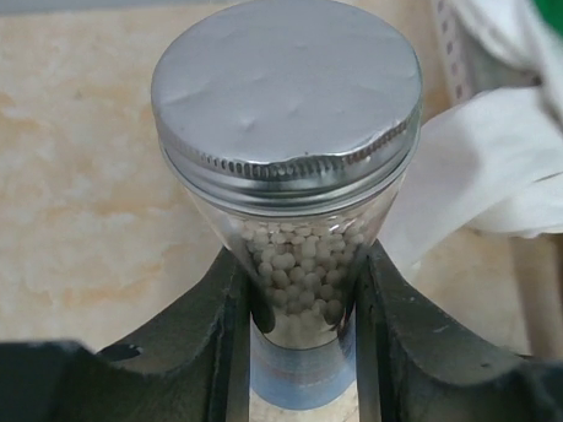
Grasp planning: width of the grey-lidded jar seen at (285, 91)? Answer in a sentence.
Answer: A gripper closing on the grey-lidded jar seen at (285, 91) needs an opening of about 4.6 centimetres.
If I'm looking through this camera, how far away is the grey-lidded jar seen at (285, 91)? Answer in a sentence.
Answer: The depth of the grey-lidded jar seen at (285, 91) is 9.8 centimetres.
